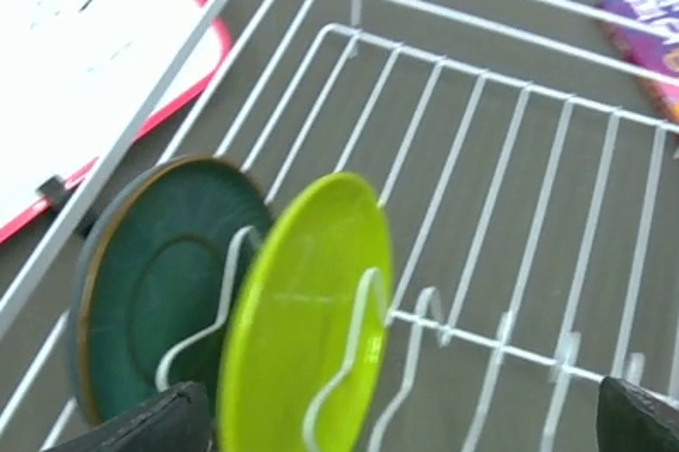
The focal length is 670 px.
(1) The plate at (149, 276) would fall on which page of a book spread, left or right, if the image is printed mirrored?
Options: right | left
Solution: right
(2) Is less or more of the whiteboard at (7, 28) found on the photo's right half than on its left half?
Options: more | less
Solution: less
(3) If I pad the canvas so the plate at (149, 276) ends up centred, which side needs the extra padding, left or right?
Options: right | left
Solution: left
